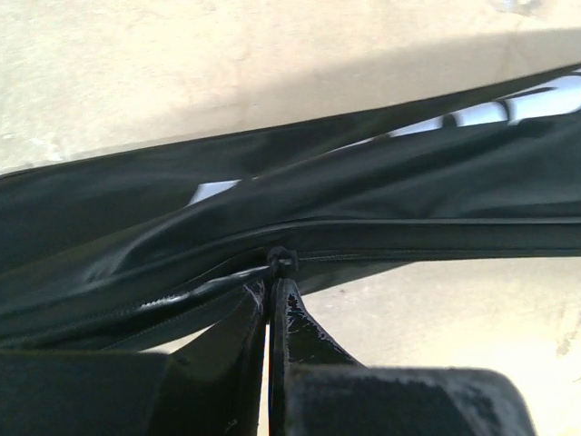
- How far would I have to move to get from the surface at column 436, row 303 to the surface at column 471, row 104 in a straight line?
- Roughly 5.1in
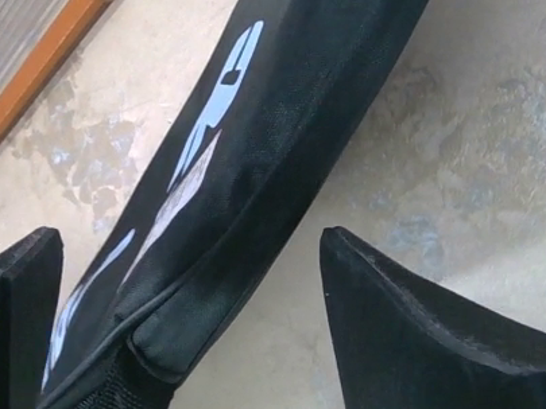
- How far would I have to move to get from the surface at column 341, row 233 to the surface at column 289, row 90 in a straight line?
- Roughly 1.7in
